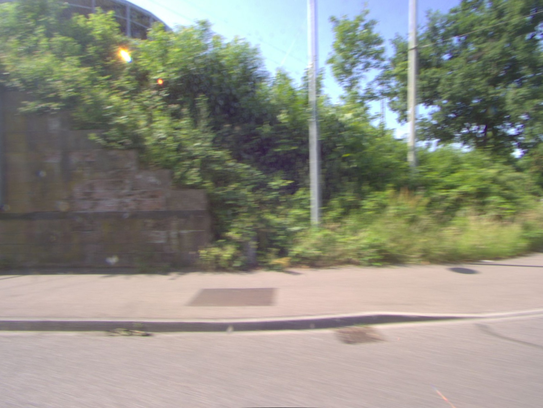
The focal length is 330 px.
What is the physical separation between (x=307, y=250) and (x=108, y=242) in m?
4.35

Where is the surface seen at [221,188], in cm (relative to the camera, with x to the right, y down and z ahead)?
(-110, -33, 735)

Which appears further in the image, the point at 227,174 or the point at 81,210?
the point at 227,174

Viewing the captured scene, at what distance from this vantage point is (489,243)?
8273mm

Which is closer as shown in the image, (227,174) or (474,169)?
(227,174)

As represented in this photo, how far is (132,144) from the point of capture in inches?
296

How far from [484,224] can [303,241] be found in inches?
208

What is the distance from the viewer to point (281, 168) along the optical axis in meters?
9.98

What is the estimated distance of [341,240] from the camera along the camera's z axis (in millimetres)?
7458

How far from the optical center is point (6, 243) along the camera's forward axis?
24.8 ft

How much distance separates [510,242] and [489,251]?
1080 millimetres

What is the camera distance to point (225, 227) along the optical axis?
7361 mm

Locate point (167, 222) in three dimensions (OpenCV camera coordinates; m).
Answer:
(-2.26, 0.39, 7.28)

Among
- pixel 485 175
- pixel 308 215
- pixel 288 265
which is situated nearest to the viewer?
pixel 288 265

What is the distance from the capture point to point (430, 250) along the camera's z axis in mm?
7638

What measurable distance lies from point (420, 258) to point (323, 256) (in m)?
2.37

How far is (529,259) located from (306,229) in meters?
5.73

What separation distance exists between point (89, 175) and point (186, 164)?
2088 mm

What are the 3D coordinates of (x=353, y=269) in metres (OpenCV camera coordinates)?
(1.71, 1.30, 6.86)

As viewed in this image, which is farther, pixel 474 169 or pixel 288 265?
pixel 474 169

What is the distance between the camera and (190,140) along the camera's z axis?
8457 mm

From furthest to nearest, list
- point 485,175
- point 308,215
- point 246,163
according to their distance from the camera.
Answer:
1. point 485,175
2. point 246,163
3. point 308,215

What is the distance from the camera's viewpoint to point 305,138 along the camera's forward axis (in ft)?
33.8
